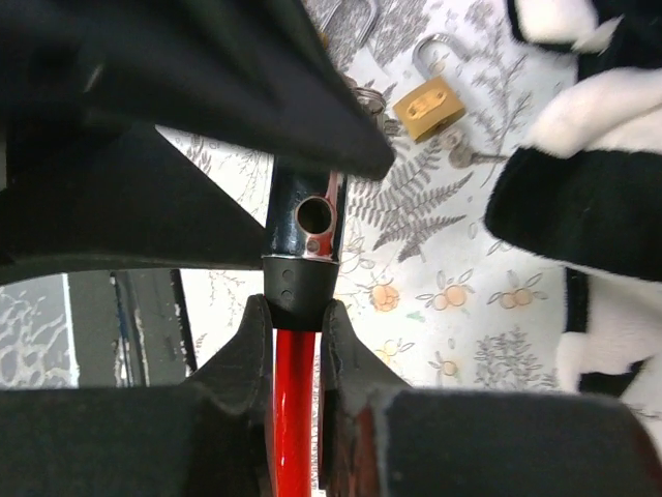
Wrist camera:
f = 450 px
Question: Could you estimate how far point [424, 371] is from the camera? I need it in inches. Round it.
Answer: Approximately 11 inches.

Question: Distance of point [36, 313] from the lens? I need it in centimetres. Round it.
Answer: I'd say 42 centimetres.

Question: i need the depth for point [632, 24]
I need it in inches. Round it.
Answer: Roughly 8 inches from the viewpoint.

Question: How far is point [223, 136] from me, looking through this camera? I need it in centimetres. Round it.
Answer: I'd estimate 9 centimetres.

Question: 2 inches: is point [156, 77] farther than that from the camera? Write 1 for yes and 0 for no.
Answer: 1

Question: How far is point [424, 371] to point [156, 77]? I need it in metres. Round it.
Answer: About 0.24 metres apart.

